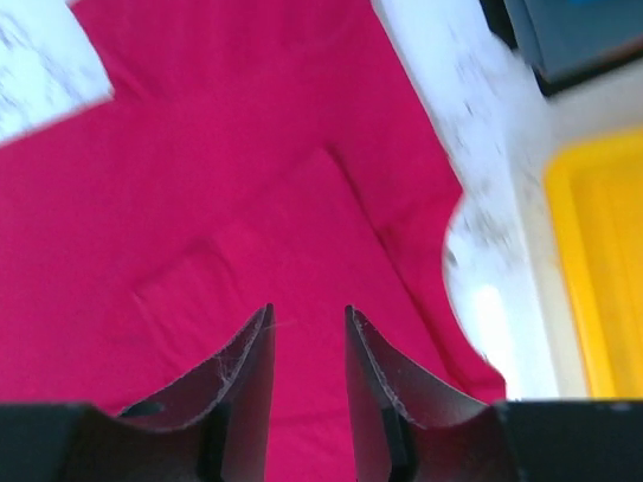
Input: closer to camera: the surface at (366,64) or the surface at (21,376)?
Output: The surface at (366,64).
Input: closer to camera: the surface at (109,111) or the surface at (398,121)?
Output: The surface at (398,121).
Input: Check whether the distance from the camera to the surface at (105,230) exceeds 20 cm.
Output: Yes.
Input: the camera and the cloth @ (210,184) more than 50 cm apart?
Output: No.
Input: Please estimate how far the cloth @ (210,184) lies from the surface at (366,64). Use centimeters.
Output: Around 13.9 cm.
